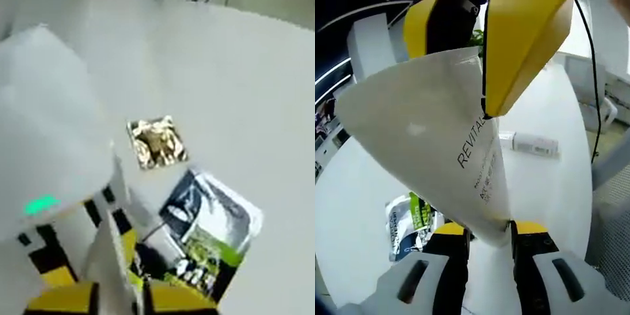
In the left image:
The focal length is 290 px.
I need the width of the gold sachet @ (155, 140). (Unit: cm)
Answer:
6.1 centimeters
please estimate depth for the gold sachet @ (155, 140)
(Unit: cm)
Answer:
35.0 centimeters
